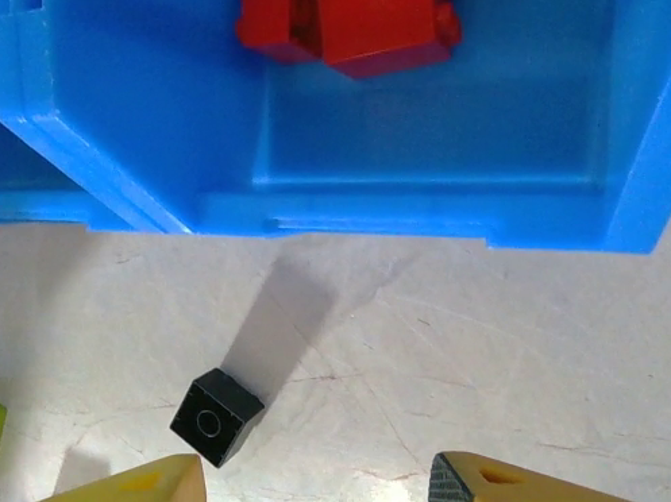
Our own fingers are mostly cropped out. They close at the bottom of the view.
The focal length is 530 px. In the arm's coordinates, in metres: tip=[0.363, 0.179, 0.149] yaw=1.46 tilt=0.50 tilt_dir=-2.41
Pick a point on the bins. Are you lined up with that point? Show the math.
Bins: pixel (451, 213)
Spot straight below the gripper: (441, 326)
Error right in the picture ≈ 0.011 m
Error up in the picture ≈ 0.045 m
Picture right, in the arm's axes = (cos(yaw), sin(yaw)) = (cos(1.46), sin(1.46)) = (0.111, 0.994)
Picture up, in the arm's axes = (-sin(yaw), cos(yaw)) = (-0.994, 0.111)
Move = error right * picture right + error up * picture up = 0.011 * (0.111, 0.994) + 0.045 * (-0.994, 0.111) = (-0.044, 0.016) m
Goal = tip + move = (0.363, 0.179) + (-0.044, 0.016) = (0.319, 0.195) m
Distance to move = sqrt((-0.044)^2 + 0.016^2) = 0.047 m
Lined up (within 0.02 m)? 0.047 >= 0.02, so no
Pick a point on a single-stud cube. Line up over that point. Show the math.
Single-stud cube: pixel (216, 417)
Spot straight below the gripper: (441, 326)
Error right in the picture ≈ -0.098 m
Error up in the picture ≈ -0.046 m
Picture right, in the arm's axes = (cos(yaw), sin(yaw)) = (cos(1.46), sin(1.46)) = (0.111, 0.994)
Picture up, in the arm's axes = (-sin(yaw), cos(yaw)) = (-0.994, 0.111)
Move = error right * picture right + error up * picture up = -0.098 * (0.111, 0.994) + (-0.046) * (-0.994, 0.111) = (0.035, -0.103) m
Goal = tip + move = (0.363, 0.179) + (0.035, -0.103) = (0.398, 0.076) m
Distance to move = sqrt(0.035^2 + (-0.103)^2) = 0.109 m
Lined up already (within 0.02 m)? 0.109 >= 0.02, so no
